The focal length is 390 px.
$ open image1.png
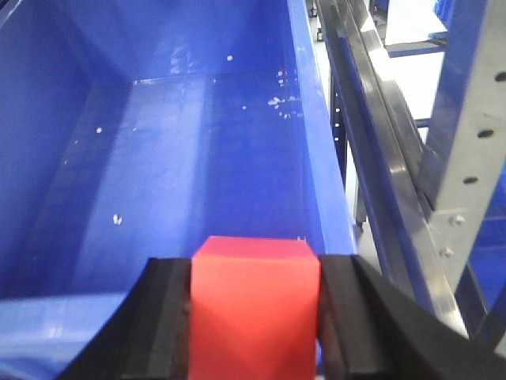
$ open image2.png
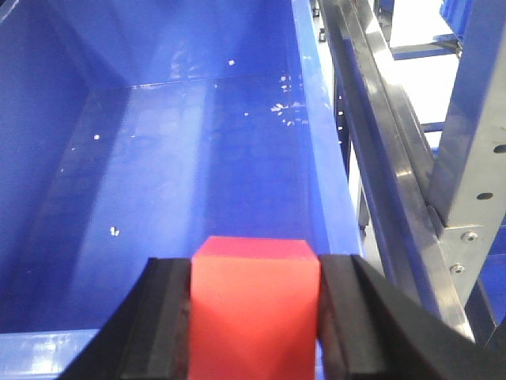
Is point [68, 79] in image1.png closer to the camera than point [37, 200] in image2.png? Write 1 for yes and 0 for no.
0
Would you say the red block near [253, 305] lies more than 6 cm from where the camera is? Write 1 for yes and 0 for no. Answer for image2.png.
1
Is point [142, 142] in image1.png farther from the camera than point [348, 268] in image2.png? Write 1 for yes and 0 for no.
1
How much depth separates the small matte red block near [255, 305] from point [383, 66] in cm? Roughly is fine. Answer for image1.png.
47 cm
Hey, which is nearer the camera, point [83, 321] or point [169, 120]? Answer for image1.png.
Point [83, 321]
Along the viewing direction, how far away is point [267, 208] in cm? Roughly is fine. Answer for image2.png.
43 cm
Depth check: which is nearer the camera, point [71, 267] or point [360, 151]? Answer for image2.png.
Point [71, 267]
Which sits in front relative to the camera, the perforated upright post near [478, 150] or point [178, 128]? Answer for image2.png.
The perforated upright post near [478, 150]
